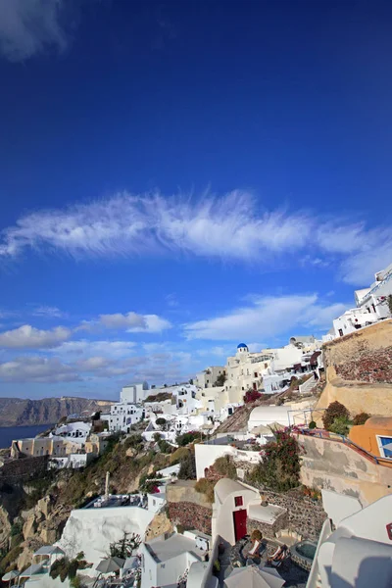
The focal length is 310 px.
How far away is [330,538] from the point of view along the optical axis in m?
7.46

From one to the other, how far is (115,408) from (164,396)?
9.21 m

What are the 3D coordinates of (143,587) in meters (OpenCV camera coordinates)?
(-2.34, 13.09, 13.95)

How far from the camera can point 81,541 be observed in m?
20.7

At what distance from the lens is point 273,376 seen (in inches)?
1353

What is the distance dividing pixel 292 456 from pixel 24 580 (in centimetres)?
2305

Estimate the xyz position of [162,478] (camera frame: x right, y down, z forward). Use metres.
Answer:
(-2.51, 13.73, 23.27)

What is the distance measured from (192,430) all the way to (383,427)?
1087 inches

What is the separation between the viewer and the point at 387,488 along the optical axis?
873 cm

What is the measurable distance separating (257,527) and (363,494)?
4.75 meters

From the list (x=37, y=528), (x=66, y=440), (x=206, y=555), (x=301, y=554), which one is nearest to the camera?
(x=301, y=554)

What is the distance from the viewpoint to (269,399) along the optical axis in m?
29.6

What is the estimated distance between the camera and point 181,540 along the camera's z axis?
1473 cm

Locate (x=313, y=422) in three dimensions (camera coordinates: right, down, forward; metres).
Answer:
(6.03, 6.63, 16.11)

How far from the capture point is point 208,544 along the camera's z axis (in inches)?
534

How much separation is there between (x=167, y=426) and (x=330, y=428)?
28729 mm

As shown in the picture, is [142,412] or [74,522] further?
[142,412]

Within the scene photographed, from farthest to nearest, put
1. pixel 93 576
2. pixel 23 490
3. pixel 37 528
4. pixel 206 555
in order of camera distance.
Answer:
pixel 23 490, pixel 37 528, pixel 93 576, pixel 206 555

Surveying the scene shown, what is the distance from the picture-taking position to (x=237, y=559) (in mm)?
11023

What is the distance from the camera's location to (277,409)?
68.0 feet

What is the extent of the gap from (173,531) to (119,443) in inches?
1042

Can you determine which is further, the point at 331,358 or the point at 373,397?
the point at 331,358

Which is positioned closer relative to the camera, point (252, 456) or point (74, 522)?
point (252, 456)
